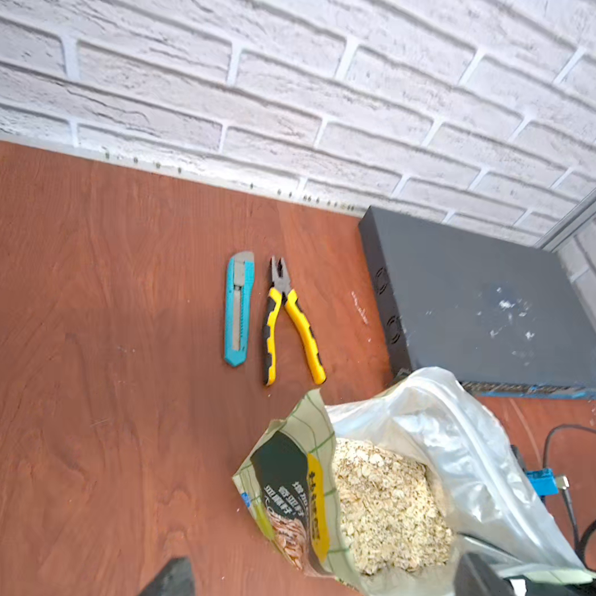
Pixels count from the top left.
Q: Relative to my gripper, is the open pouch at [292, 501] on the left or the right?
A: left
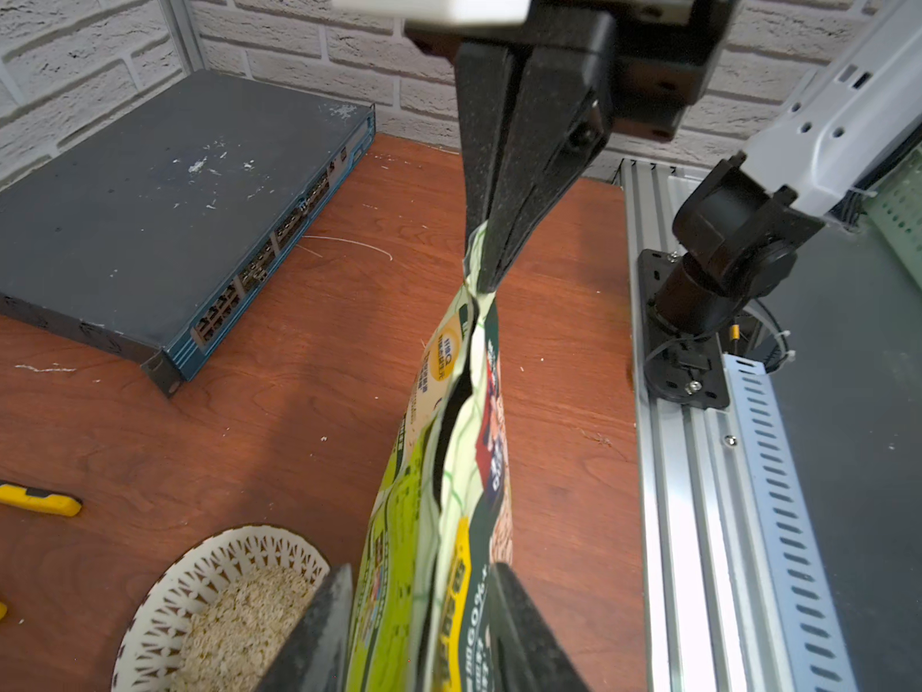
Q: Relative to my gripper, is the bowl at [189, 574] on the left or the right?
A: left
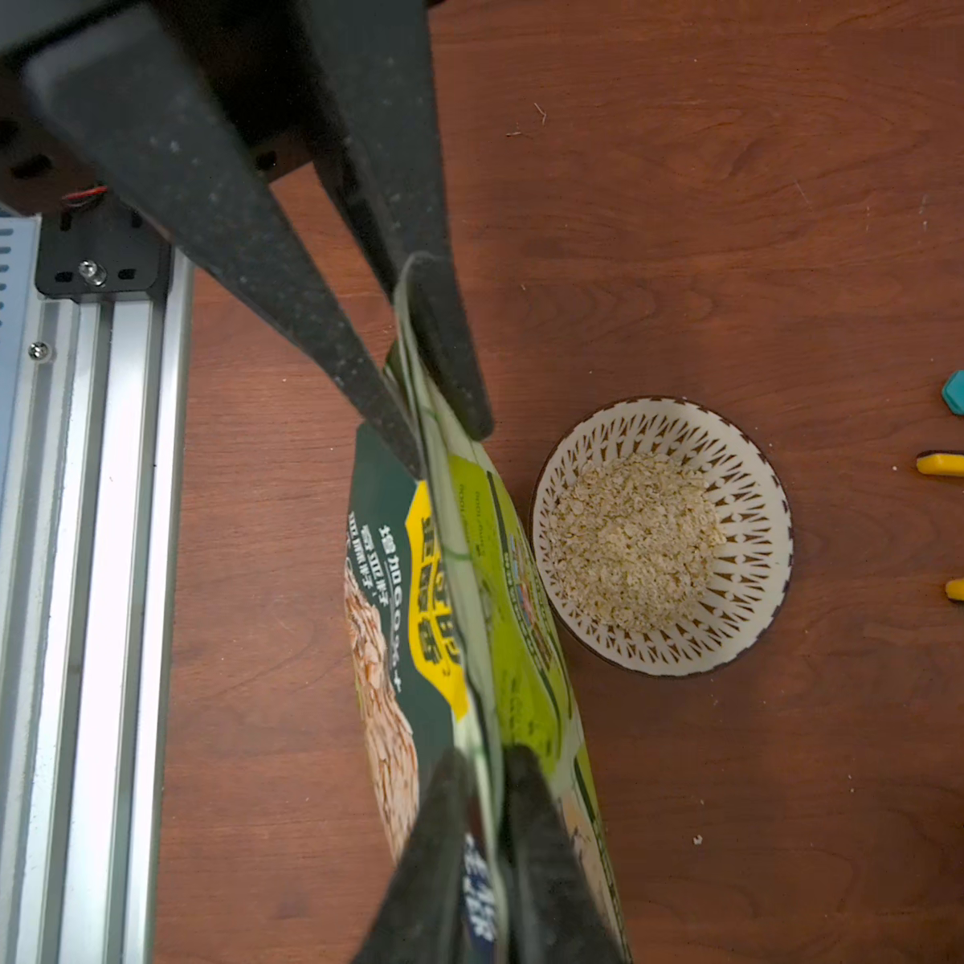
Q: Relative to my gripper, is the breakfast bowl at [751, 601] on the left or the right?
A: right
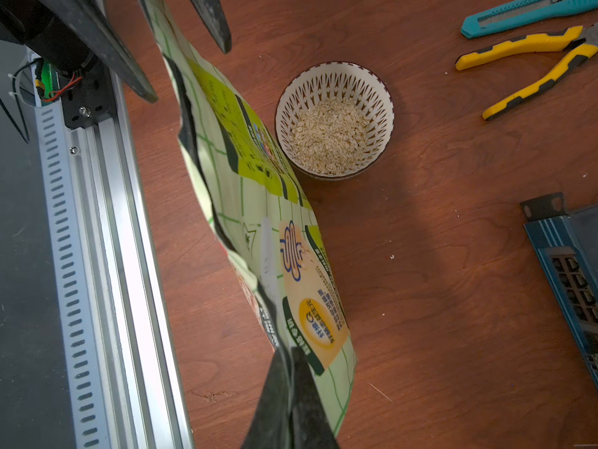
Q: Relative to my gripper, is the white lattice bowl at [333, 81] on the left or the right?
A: right
